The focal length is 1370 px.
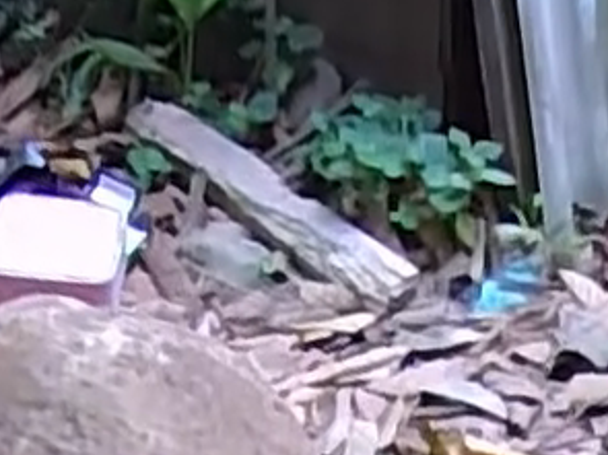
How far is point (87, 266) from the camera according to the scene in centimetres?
110.7

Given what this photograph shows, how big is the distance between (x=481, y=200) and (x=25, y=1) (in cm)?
58.6

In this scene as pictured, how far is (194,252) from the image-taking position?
119.3 centimetres

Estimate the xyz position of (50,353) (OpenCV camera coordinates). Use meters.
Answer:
(-0.135, 0.068, 0.743)

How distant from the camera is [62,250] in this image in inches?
44.04

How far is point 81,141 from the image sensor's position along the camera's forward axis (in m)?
1.33

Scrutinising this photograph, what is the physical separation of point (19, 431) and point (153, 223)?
21.49 inches

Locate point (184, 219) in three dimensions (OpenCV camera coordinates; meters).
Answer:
(-0.109, -0.007, 1.266)

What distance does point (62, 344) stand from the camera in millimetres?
752

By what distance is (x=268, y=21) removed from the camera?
55.02 inches

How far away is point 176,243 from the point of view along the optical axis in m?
1.20

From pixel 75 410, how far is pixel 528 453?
409 millimetres

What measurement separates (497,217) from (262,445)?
0.47m

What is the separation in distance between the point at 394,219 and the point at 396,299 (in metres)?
0.09

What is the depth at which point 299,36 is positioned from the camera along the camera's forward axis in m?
1.42

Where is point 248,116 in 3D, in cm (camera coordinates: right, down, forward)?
(-5.5, -11.1, 138.9)

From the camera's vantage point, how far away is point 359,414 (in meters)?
1.04

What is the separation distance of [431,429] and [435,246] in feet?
0.84
